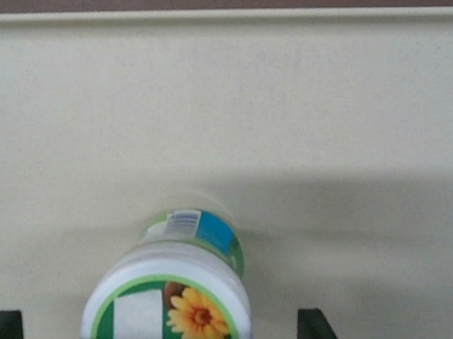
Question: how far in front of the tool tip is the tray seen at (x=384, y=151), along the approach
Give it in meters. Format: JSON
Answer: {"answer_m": 0.067}

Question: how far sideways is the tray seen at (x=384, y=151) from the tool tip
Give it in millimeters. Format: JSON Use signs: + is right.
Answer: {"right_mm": 98}

